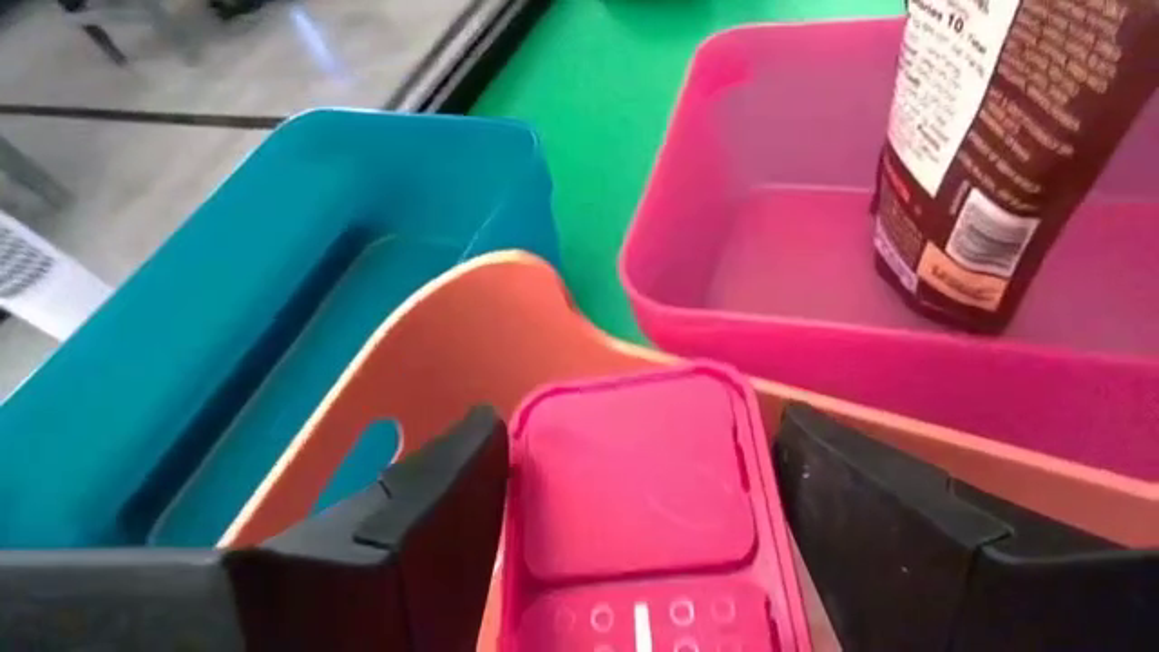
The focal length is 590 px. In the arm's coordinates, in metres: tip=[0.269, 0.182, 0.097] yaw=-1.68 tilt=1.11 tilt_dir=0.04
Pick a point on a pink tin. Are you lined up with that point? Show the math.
Pink tin: at (632, 498)
Going straight down, the gripper lands at: (638, 434)
Error right in the picture: about 0.000 m
Error up in the picture: about -0.014 m
Picture right, in the arm's axes = (cos(yaw), sin(yaw)) = (cos(-1.68), sin(-1.68)) = (-0.109, -0.994)
Picture up, in the arm's axes = (-sin(yaw), cos(yaw)) = (0.994, -0.109)
Move = error right * picture right + error up * picture up = 0.000 * (-0.109, -0.994) + (-0.014) * (0.994, -0.109) = (-0.014, 0.002) m
Goal = tip + move = (0.269, 0.182) + (-0.014, 0.002) = (0.255, 0.184) m
Distance to move = sqrt((-0.014)^2 + 0.002^2) = 0.014 m
Lined up (within 0.02 m)? 0.014 < 0.02, so yes
